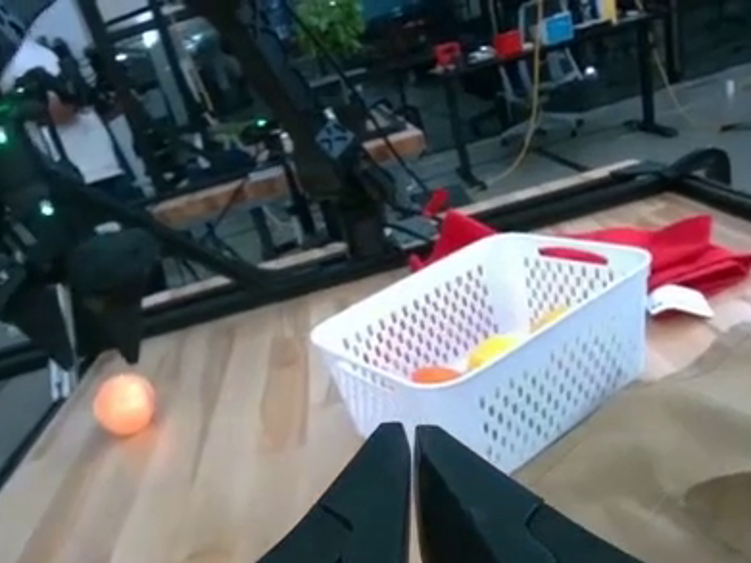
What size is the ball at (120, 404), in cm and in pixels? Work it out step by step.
Physical size ≈ 5.4 cm
Edge pixels: (93, 404), (154, 404)
Size in pixels = 154 − 93 = 61 px
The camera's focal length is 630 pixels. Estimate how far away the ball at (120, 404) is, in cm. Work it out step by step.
Distance from the camera = focal length × physical size ÷ size in pixels = 630 × 5.4 ÷ 61 = 55.8 cm
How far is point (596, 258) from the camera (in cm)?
43.8
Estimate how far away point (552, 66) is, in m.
3.53
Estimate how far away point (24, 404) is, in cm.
69.4
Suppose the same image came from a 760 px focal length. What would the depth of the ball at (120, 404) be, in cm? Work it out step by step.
Distance from the camera = focal length × physical size ÷ size in pixels = 760 × 5.4 ÷ 61 = 67.3 cm
